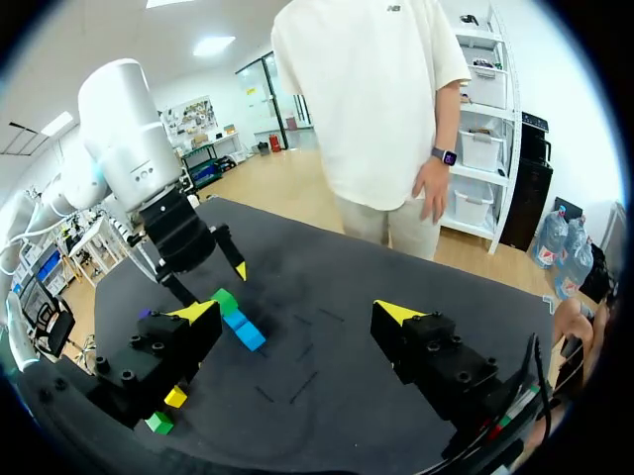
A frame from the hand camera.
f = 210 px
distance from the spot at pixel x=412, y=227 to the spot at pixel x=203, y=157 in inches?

Close to 167.6 inches.

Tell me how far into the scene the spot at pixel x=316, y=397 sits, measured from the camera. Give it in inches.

Estimated at 8.1 inches.

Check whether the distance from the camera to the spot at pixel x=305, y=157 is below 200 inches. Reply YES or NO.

YES

